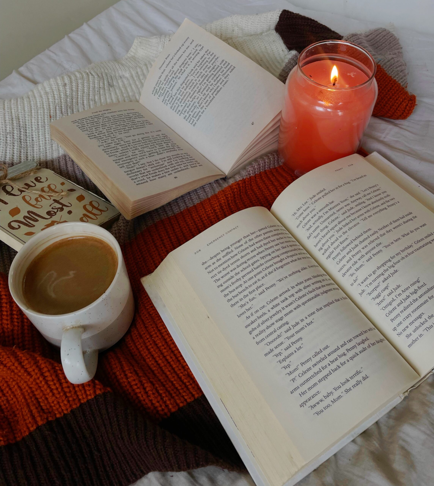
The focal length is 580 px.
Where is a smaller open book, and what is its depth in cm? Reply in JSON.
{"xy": [177, 124], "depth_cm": 55.7}
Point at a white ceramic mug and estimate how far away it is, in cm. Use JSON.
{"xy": [85, 319], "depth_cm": 37.4}
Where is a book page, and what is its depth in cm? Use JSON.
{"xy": [292, 328], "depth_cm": 38.4}
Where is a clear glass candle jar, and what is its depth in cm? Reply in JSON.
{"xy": [326, 104], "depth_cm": 46.0}
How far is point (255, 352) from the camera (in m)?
0.380
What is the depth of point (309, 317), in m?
0.387
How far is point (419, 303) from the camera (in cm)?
38.8
